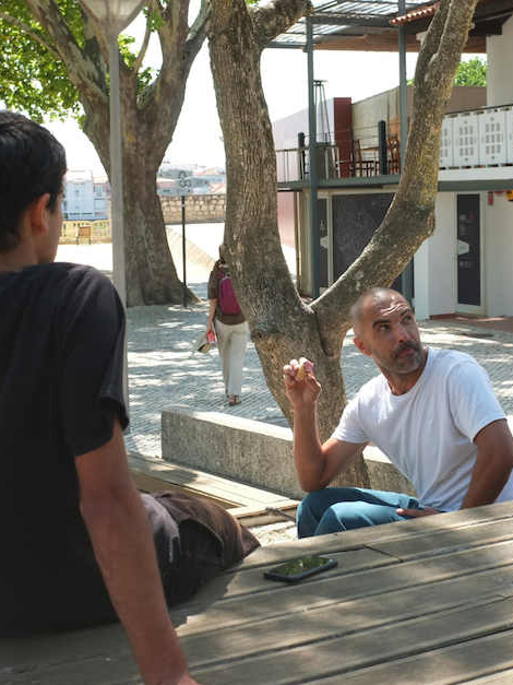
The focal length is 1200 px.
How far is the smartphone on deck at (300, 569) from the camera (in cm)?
318.1
